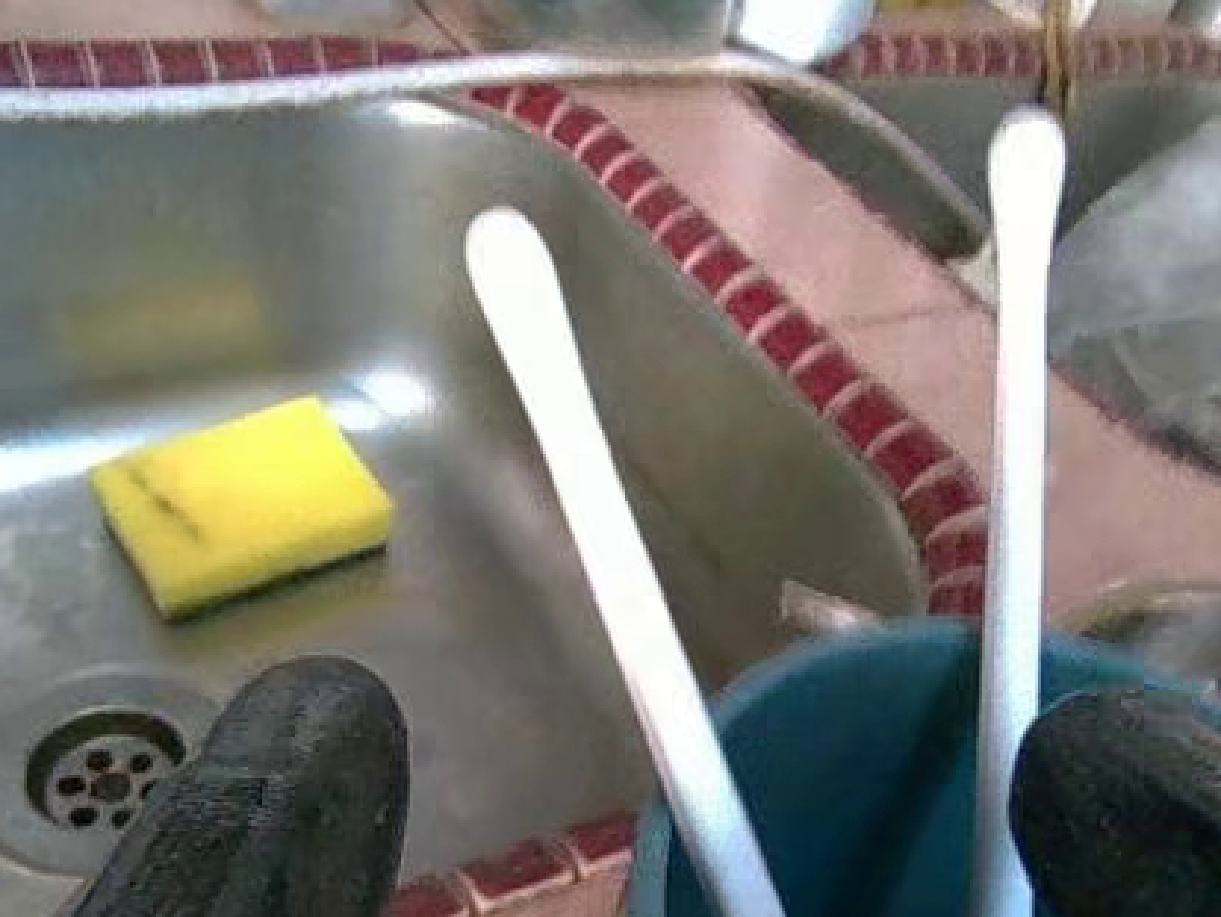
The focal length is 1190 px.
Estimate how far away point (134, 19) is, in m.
0.42
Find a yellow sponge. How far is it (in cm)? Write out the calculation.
Pixel: (261, 496)
Edges: (125, 544), (362, 463)
Size in pixels = sqrt((362 - 125)**2 + (544 - 463)**2) = 250 px
Real size ~ 9.3 cm
Depth = focal length * real size / size in pixels = 1190 * 9.3 / 250 = 44.3 cm
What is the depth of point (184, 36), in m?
0.41
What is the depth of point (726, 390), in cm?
37.1
